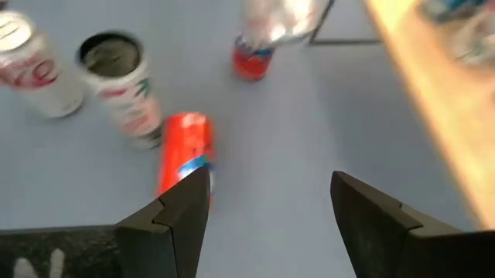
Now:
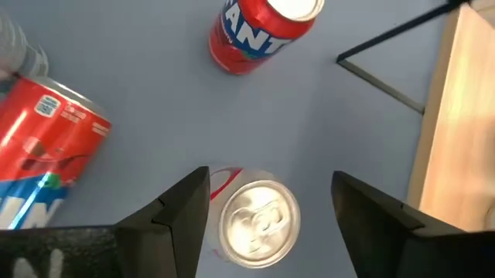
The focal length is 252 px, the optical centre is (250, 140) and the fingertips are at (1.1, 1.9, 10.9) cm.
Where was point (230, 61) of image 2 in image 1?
[252, 68]
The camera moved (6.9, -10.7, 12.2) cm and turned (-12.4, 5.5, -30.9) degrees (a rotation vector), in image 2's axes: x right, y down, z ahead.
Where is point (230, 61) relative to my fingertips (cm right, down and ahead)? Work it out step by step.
Match in image 1: (252, 68)
Lens distortion: small
Without the rotation = (252, 68) rotated by (12.4, -5.5, 30.9) degrees = (283, 13)
Parallax in x = 283 - 230 = 53 px
Pixels from centre = 283 - 250 = 33 px
Depth = (focal length × move right - pixels from centre × move ahead) / parallax = (252 × 6.9 - 33 × 12.2) / 53 = (1738.8 - 402.6) / 53 = 1336.2 / 53 = 25.2 cm
Right of the camera = (x - centre x) × depth / focal length = (230 - 250) × 25.2 / 252 = -2.0 cm
Down from the camera = (y - centre y) × depth / focal length = (61 - 140) × 25.2 / 252 = -7.9 cm
From the fingertips = (right, down, depth) - fingertips = (-2.0, -7.9, 25.2) - (1.1, 1.9, 10.9) = (-3.1, -9.8, 14.3) cm
Between the fingers? no
